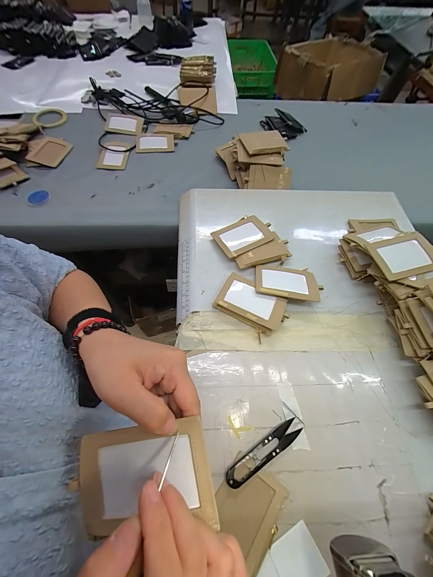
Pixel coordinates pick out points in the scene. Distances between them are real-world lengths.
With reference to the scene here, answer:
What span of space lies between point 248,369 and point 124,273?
590mm

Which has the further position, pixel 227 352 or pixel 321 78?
pixel 321 78

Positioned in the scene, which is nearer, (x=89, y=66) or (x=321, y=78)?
(x=89, y=66)

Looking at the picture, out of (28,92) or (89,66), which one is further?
(89,66)

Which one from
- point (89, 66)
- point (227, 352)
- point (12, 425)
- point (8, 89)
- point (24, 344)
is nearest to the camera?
point (12, 425)

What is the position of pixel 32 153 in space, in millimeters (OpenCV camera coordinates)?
(-481, -352, 560)

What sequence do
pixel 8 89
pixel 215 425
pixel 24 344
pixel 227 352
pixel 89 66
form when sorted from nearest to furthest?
pixel 24 344, pixel 215 425, pixel 227 352, pixel 8 89, pixel 89 66

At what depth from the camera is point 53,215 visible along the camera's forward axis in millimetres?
491

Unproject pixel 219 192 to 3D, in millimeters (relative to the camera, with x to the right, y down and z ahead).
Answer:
(6, -227, 526)

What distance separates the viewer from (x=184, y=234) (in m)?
0.47

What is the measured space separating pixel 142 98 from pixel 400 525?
113.0cm

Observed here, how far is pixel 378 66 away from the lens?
1.24 meters

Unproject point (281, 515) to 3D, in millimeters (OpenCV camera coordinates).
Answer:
(80, 285, 272)

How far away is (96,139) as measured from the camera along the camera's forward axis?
0.61 metres

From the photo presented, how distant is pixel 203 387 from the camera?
1.083ft

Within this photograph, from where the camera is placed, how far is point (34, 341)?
211mm

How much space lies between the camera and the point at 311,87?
1.34 meters

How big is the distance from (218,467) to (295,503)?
0.10 m

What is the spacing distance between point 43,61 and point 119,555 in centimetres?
125.4

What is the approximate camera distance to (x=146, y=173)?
0.58m

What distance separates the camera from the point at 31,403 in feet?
0.61

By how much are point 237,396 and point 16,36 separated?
4.159 ft

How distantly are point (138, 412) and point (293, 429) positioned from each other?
10.08 inches
